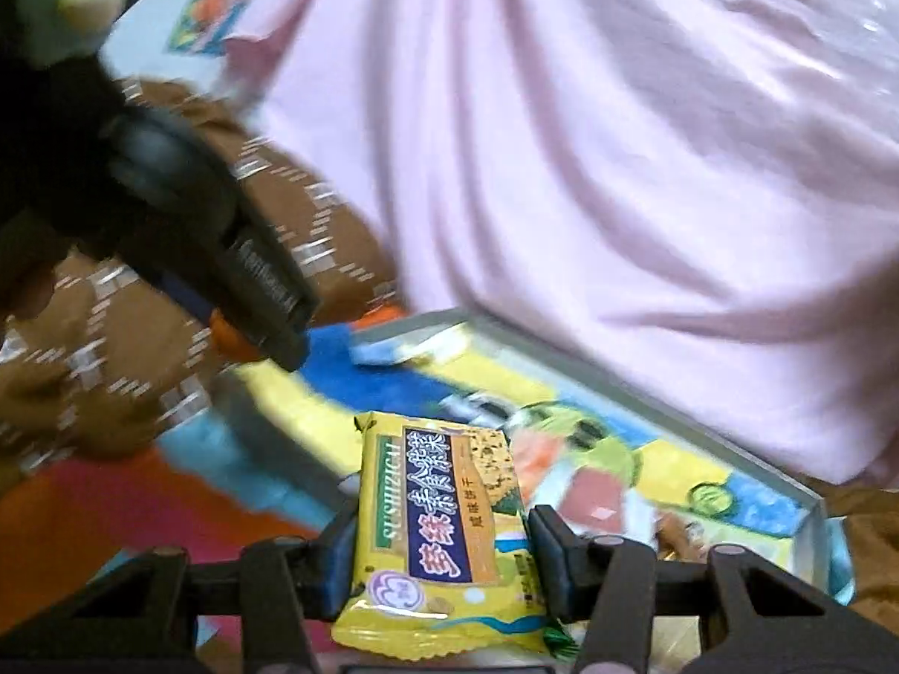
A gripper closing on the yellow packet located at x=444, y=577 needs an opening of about 4.0 cm.
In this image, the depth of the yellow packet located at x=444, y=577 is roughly 11.3 cm.
